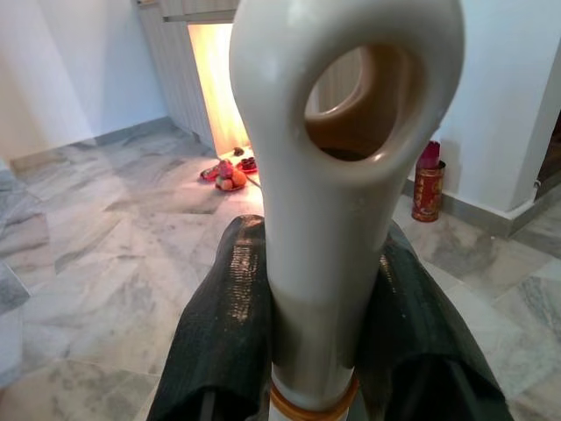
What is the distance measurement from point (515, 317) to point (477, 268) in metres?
0.189

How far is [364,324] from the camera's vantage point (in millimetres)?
69

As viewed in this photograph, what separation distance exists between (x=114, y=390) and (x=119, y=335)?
177mm

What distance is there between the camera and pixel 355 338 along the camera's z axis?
0.228ft

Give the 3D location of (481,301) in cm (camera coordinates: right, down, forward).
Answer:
(55.6, 26.0, 100.3)

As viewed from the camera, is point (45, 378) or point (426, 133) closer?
point (426, 133)

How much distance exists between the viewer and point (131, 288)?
121.5cm

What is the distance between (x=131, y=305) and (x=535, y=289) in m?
1.218

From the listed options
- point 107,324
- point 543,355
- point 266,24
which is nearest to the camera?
point 266,24

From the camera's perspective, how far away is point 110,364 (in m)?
0.972

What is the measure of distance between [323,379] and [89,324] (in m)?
1.237

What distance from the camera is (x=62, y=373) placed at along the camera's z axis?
970 mm

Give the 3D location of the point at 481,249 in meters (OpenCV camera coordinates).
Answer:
(0.656, 0.134, 1.183)

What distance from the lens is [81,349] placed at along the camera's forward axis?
102.6 centimetres

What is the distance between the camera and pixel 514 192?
3.725 feet

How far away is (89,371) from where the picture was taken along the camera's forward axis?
0.962 meters

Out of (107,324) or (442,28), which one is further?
(107,324)

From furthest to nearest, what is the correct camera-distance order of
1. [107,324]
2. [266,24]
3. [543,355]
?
1. [107,324]
2. [543,355]
3. [266,24]

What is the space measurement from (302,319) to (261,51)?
49mm

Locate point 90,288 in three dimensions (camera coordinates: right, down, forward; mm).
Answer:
(-674, 279, 1243)

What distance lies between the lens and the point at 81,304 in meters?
1.181

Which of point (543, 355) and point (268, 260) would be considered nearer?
point (268, 260)

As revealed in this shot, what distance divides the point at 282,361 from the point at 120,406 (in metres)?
1.002
